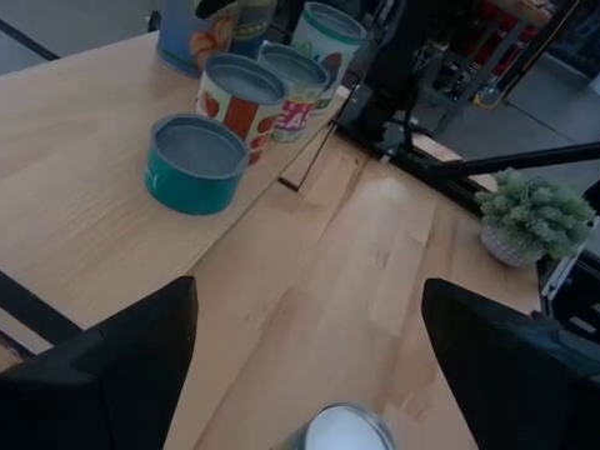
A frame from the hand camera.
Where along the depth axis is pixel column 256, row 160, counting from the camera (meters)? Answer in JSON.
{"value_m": 0.32}
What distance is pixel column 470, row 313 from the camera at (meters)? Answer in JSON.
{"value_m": 0.09}
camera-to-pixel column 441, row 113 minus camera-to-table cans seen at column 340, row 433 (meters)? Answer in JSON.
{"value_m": 3.11}
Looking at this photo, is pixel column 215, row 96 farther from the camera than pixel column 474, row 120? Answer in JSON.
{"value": false}
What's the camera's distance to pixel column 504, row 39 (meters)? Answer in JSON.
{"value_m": 3.04}
